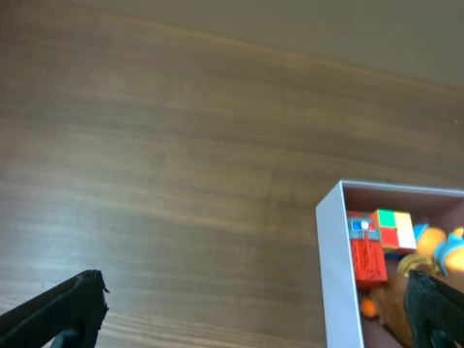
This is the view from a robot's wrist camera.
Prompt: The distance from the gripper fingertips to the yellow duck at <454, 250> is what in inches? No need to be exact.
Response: 15 inches.

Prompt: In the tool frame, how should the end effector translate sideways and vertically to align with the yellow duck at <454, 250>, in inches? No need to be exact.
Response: 10 inches to the right / 7 inches down.

